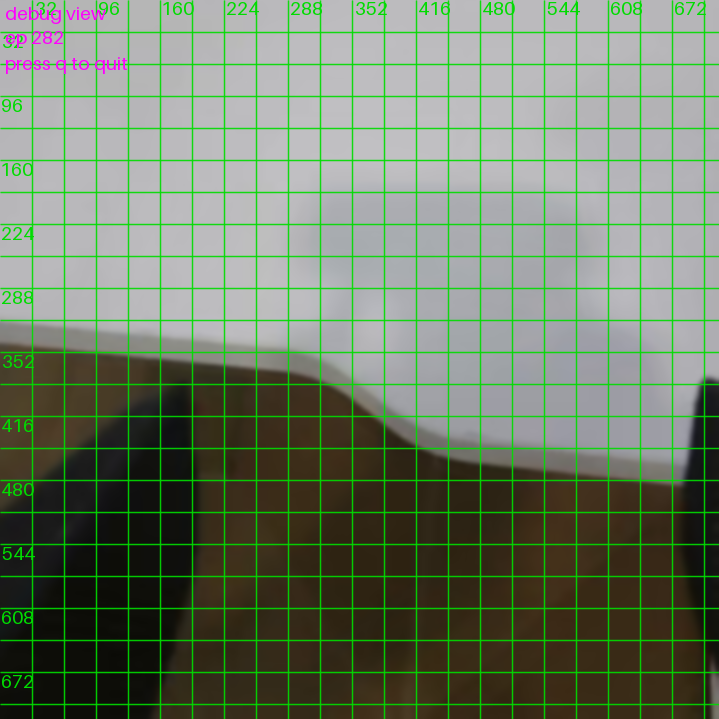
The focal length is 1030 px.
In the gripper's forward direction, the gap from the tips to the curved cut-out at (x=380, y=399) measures 0.187 m.
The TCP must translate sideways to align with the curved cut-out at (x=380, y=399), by 0.016 m to the left.
